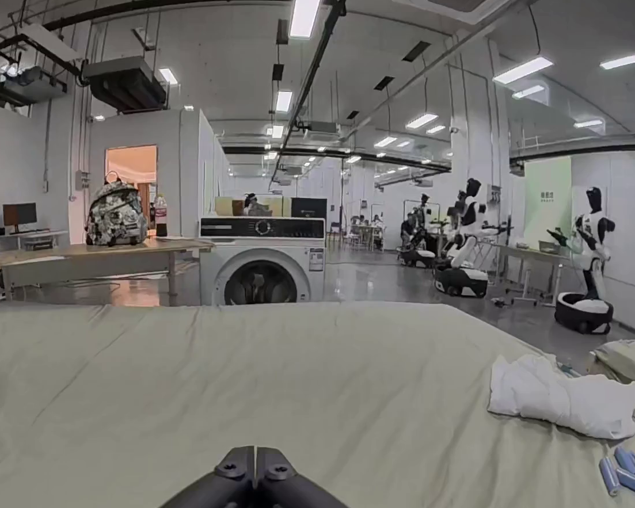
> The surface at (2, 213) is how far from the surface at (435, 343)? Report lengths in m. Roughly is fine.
about 6.16 m
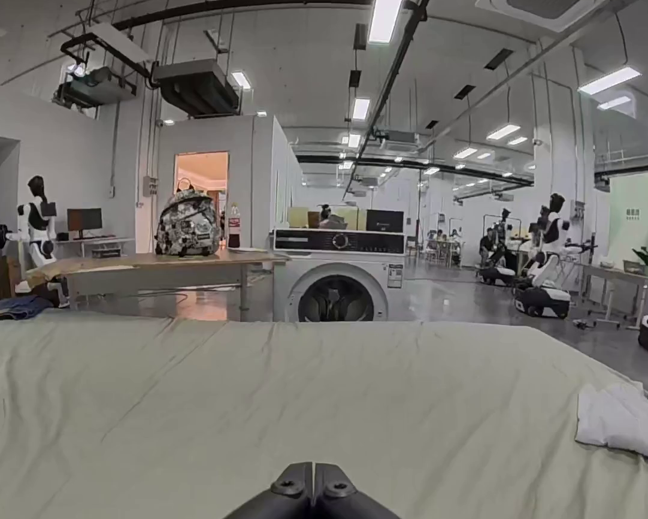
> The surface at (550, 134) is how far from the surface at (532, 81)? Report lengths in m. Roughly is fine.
about 1.30 m
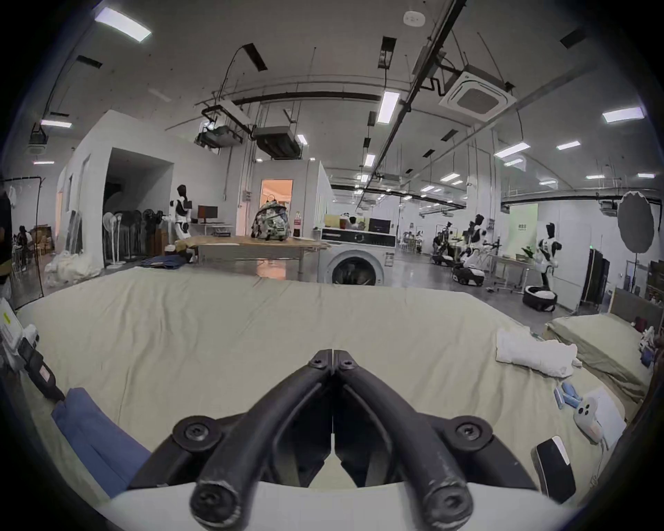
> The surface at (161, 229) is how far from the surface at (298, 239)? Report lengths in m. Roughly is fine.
about 4.36 m
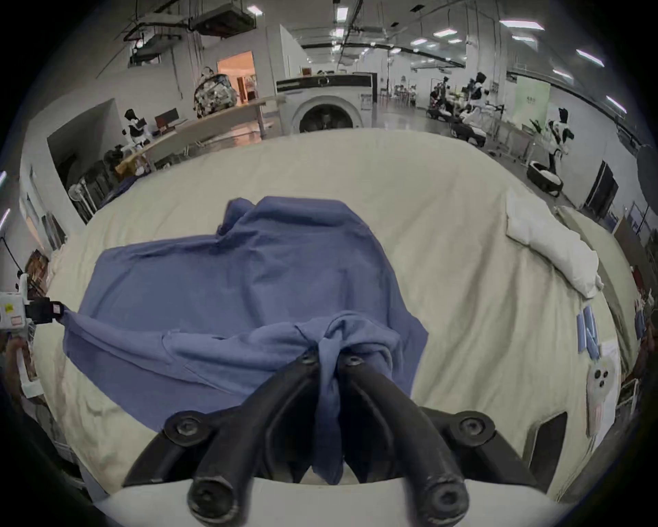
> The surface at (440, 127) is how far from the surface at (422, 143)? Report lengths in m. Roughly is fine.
about 5.11 m
